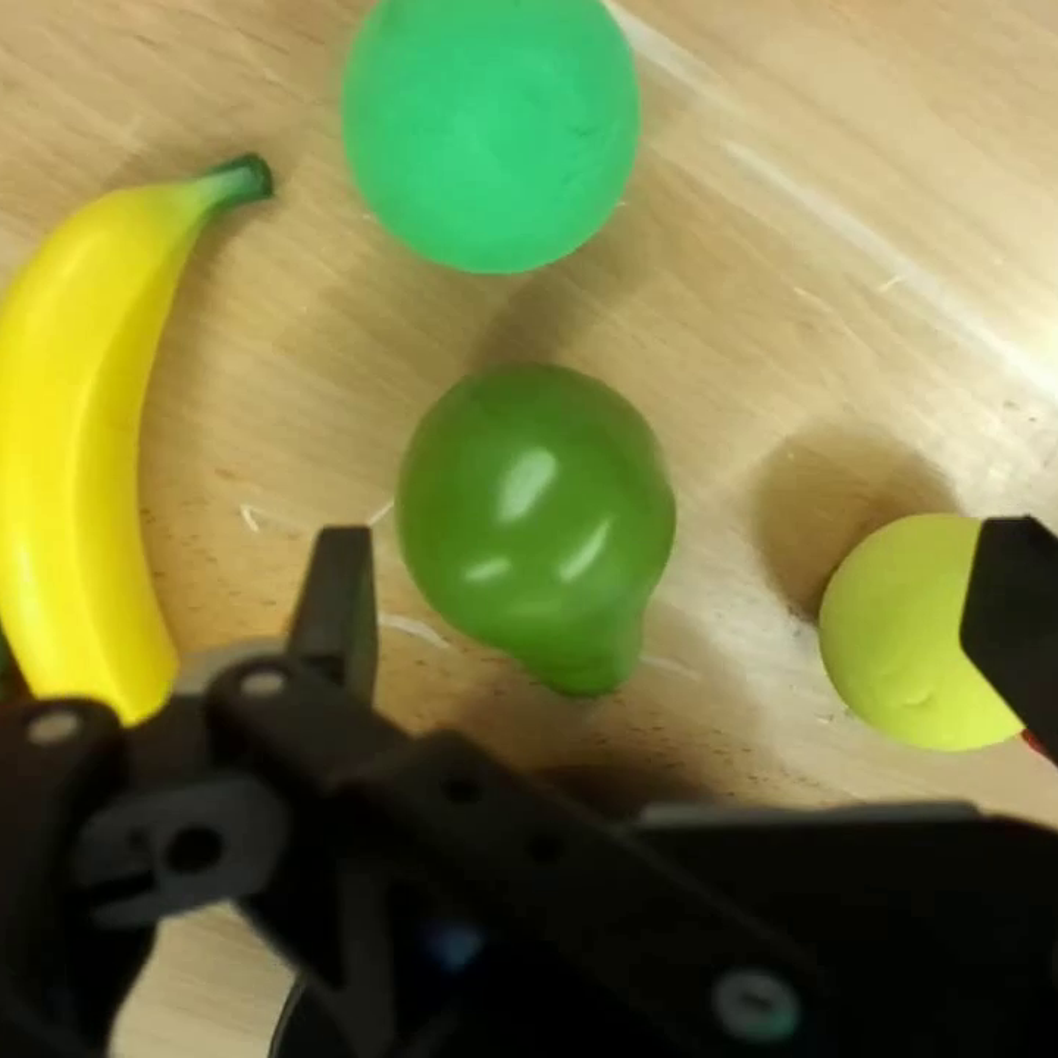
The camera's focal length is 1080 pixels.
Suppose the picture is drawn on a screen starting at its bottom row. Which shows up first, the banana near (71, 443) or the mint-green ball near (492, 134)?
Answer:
the banana
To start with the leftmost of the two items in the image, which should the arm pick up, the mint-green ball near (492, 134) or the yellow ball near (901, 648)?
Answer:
the mint-green ball
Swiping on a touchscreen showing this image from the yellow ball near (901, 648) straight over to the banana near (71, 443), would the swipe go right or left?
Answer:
left
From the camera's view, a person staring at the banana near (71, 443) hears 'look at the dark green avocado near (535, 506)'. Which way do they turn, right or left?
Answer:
right
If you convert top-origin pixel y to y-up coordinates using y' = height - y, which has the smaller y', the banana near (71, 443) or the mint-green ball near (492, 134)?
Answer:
the banana
